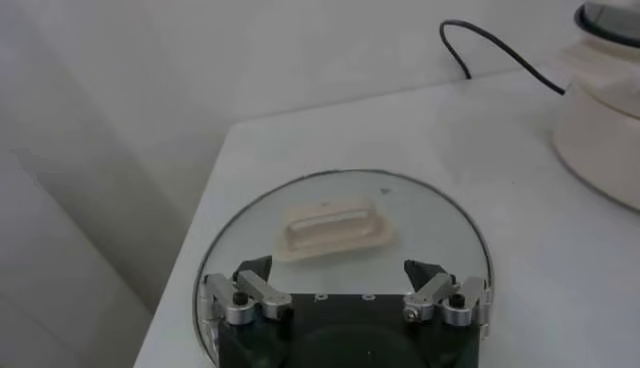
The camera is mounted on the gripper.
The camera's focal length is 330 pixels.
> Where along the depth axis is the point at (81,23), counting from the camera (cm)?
51.0
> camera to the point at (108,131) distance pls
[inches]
24.3
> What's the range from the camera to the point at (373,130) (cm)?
51.0
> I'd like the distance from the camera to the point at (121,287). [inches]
26.4
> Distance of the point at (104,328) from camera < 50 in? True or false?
true
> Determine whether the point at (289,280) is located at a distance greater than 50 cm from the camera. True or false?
false
